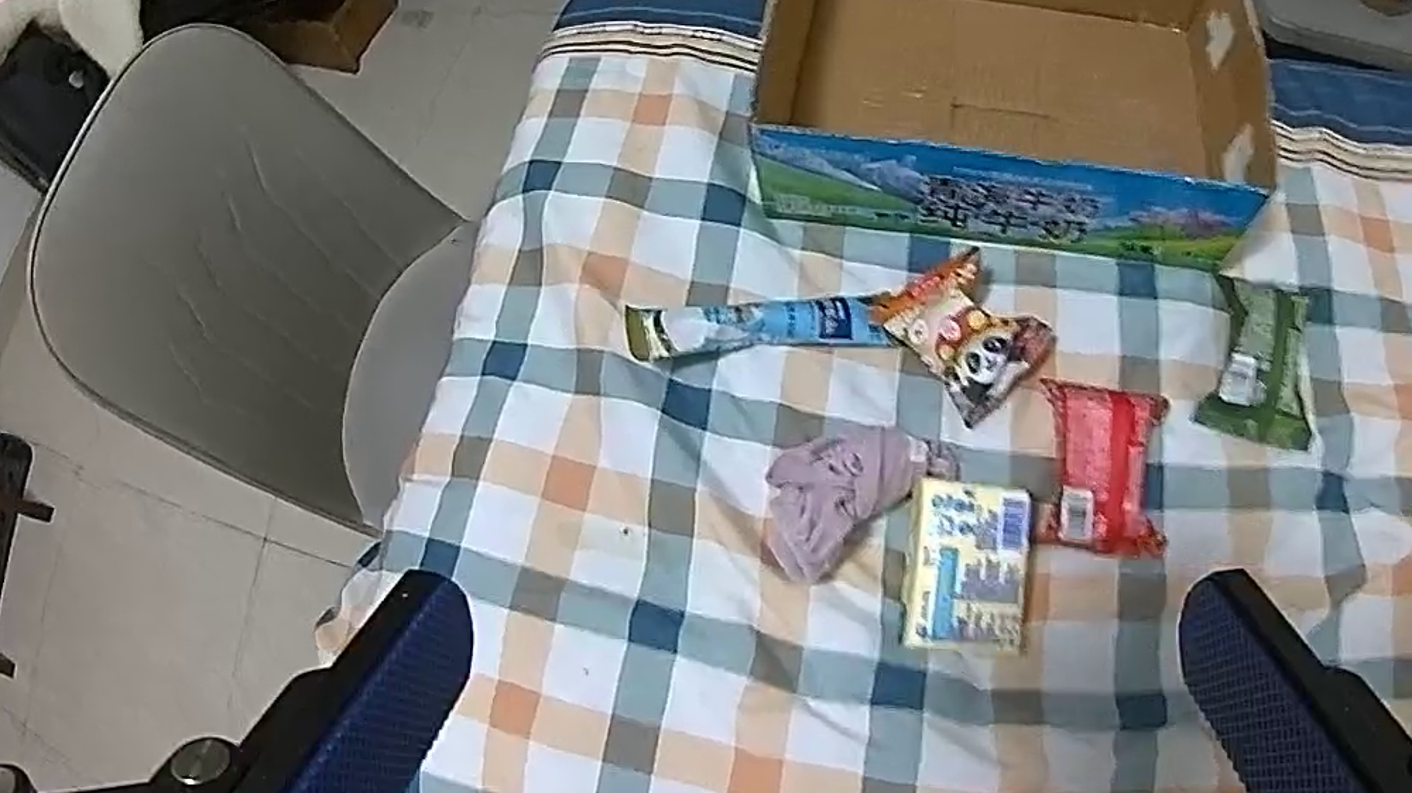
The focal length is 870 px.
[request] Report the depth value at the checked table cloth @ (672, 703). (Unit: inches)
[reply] 18.3 inches, roughly.
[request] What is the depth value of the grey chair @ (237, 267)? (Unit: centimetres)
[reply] That's 73.3 centimetres.
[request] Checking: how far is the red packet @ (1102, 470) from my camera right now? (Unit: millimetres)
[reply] The depth is 503 millimetres.
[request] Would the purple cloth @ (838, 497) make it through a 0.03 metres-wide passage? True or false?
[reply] false
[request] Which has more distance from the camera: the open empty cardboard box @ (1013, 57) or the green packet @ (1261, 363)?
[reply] Looks like the open empty cardboard box.
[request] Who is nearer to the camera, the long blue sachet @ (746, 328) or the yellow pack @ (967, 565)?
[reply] That's the yellow pack.
